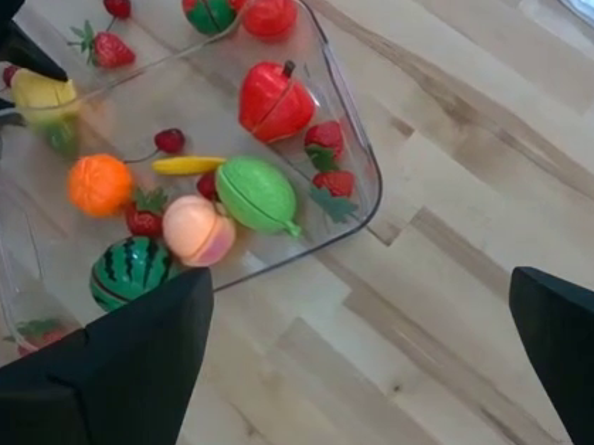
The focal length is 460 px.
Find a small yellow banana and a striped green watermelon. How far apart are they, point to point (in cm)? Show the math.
Small yellow banana: pixel (183, 166), depth ≈ 37.7 cm
Striped green watermelon: pixel (136, 265), depth ≈ 33.5 cm
Difference across the image ≈ 7.9 cm
Depth difference = 37.7 − 33.5 = 4.2 cm
Distance = √(difference across the image² + depth difference²) = √(7.9² + 4.2²) = 8.9 cm
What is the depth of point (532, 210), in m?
0.36
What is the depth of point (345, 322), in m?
0.36
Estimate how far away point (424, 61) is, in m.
0.39
